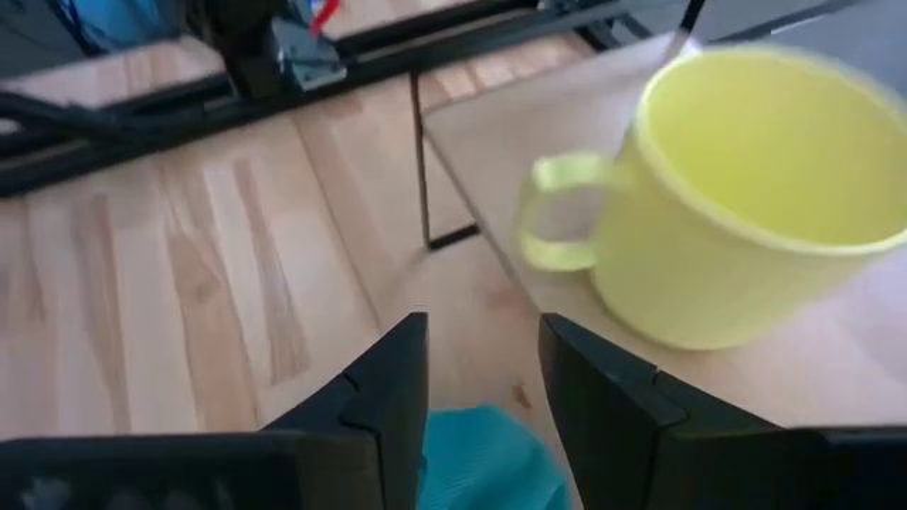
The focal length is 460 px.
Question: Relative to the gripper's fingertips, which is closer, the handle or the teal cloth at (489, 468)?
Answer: The handle.

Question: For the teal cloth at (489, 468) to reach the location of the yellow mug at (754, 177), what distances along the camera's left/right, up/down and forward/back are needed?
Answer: Right by 0.099 meters, up by 0.153 meters, back by 0.080 meters.

